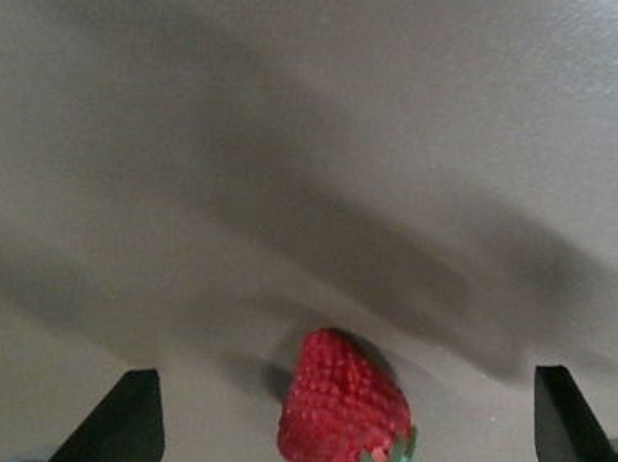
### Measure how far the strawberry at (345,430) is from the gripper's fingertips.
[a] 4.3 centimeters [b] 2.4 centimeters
b

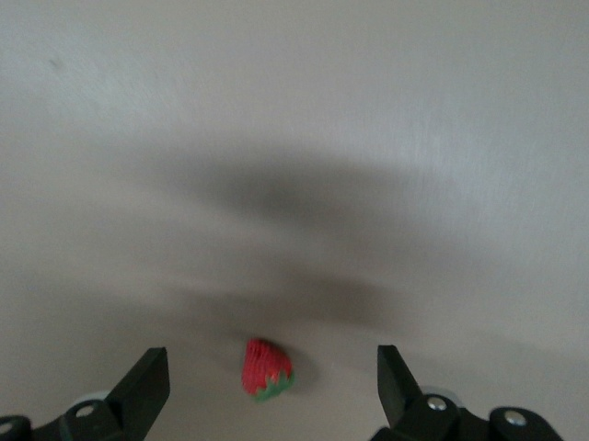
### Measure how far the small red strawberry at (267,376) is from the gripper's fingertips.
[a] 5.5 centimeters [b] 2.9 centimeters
a

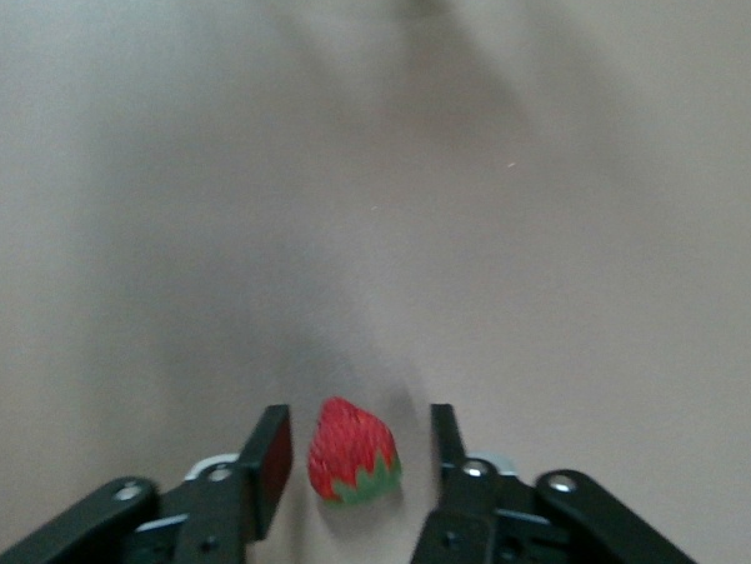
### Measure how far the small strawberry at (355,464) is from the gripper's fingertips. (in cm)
0.7 centimeters.

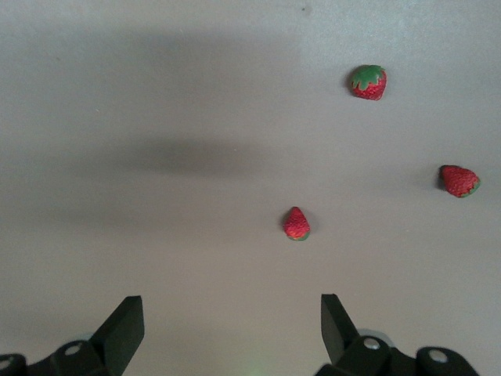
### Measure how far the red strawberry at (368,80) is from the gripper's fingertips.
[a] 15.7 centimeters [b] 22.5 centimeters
b

